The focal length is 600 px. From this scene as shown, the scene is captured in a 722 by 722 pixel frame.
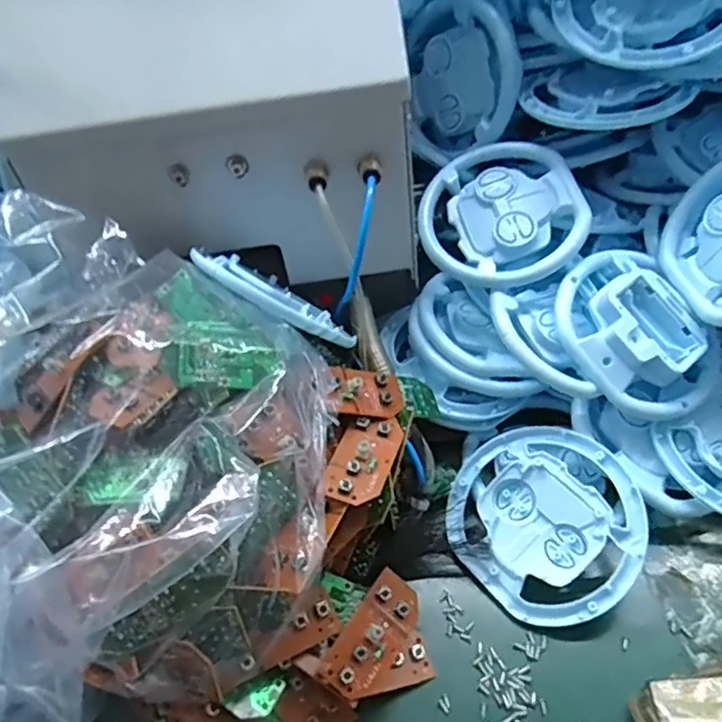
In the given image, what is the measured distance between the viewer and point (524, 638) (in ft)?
1.03

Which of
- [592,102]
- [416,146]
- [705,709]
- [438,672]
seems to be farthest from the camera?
[416,146]

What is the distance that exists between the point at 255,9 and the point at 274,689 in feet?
1.17

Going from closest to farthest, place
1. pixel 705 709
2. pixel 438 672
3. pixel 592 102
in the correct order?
pixel 705 709 → pixel 438 672 → pixel 592 102

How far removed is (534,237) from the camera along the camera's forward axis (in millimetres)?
364

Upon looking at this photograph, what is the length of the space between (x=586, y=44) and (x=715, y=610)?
31.8cm

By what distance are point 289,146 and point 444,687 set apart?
0.29 m

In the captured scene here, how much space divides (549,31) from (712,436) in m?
0.26

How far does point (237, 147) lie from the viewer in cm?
32.1

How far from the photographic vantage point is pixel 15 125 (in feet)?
1.03

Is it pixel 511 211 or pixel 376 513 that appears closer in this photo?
pixel 376 513

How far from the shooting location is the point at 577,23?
1.131 feet

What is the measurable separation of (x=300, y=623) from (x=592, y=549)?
0.516ft

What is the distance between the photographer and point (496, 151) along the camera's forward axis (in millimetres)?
391

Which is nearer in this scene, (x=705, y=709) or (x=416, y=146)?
(x=705, y=709)

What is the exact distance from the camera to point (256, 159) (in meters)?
0.33

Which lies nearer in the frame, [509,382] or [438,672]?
[438,672]

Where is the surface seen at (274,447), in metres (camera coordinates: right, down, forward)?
(-0.042, 0.042, 0.288)

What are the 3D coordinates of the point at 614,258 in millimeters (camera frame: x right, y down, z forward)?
(155, -63, 366)

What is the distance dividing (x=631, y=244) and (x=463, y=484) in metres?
0.20

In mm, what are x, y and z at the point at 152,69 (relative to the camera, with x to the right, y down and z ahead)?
(-118, -165, 338)

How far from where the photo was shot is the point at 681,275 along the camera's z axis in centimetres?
35.2

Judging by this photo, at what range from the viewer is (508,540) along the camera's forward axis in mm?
339
